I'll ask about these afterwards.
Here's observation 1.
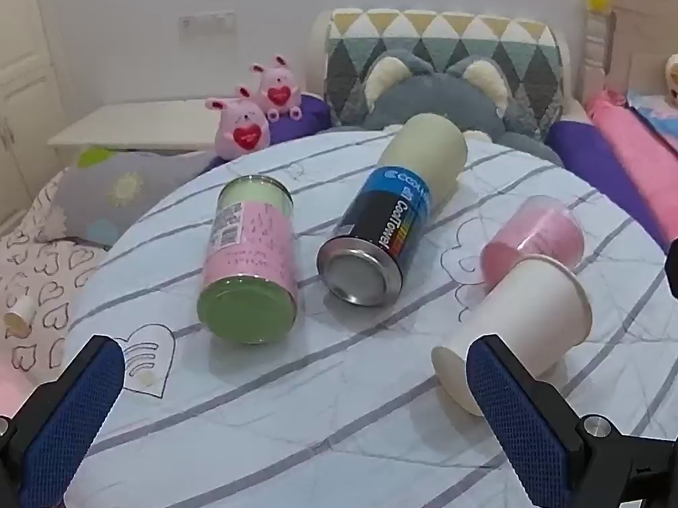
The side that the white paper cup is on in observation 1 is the right.
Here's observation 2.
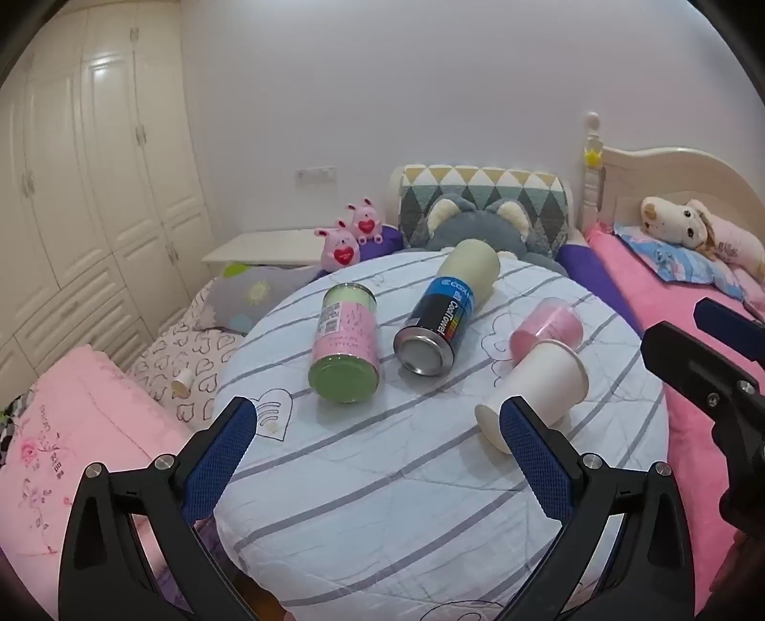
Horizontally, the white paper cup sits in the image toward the right.
